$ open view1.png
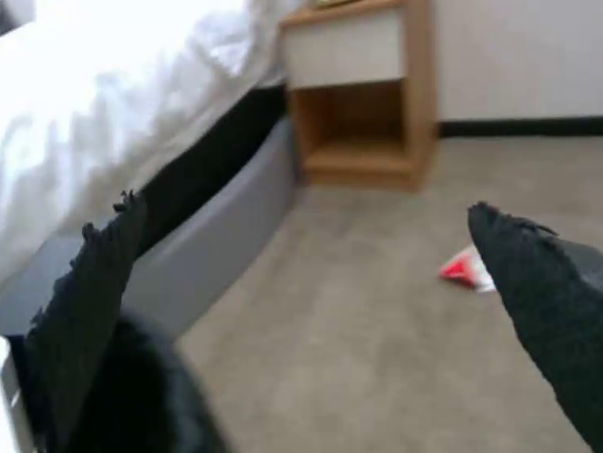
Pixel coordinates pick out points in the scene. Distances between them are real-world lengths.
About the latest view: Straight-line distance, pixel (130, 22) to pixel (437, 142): 102.9 centimeters.
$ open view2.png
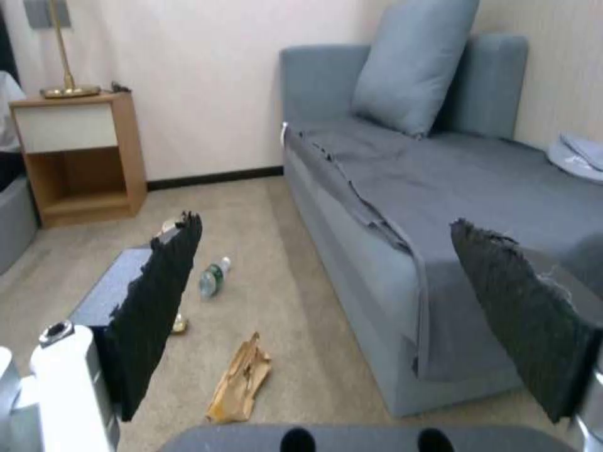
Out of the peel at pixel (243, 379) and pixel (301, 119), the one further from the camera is pixel (301, 119).
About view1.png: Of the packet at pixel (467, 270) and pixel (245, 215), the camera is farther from pixel (245, 215).
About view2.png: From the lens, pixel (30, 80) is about 154.0 centimeters away.
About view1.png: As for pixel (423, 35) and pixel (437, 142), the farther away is pixel (437, 142).
